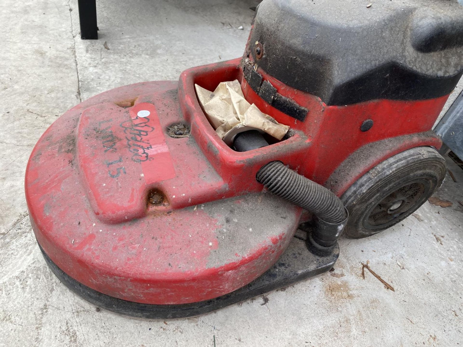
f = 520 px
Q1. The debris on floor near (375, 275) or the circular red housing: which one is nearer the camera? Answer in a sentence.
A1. The closer one is the circular red housing.

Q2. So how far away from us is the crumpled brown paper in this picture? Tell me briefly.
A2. Estimated at 1038 mm.

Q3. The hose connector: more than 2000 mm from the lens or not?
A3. no

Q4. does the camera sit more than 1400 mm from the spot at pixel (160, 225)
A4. no

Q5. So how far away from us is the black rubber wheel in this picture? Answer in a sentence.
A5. It's 1073 mm away.

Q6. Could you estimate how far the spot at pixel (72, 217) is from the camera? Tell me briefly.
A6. Somewhere near 918 mm.

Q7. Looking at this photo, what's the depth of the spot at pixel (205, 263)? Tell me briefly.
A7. 896 mm from the camera.

